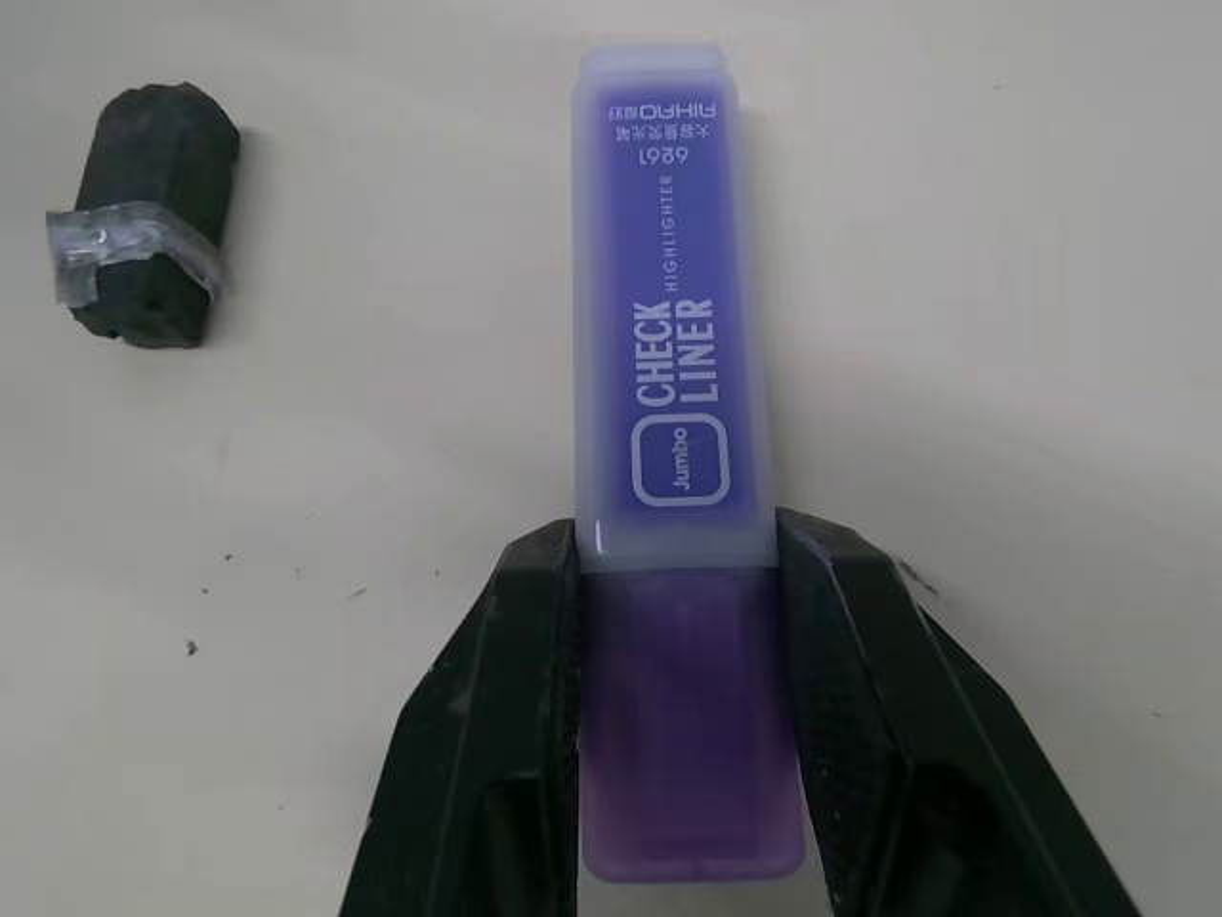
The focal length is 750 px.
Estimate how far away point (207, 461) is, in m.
0.112
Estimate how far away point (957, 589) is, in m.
0.102
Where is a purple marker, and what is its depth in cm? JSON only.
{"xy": [690, 763], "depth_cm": 8.3}
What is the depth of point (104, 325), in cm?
10.8
